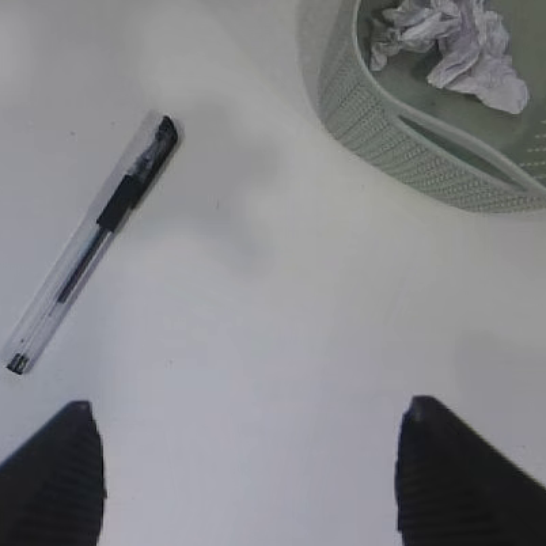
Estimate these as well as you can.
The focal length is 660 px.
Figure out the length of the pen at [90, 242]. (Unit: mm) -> 151 mm
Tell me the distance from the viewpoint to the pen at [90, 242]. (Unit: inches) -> 13.4 in
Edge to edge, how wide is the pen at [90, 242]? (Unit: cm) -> 1.8 cm
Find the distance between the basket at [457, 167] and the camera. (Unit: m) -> 0.310 m
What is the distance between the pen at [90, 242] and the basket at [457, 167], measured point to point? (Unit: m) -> 0.183 m
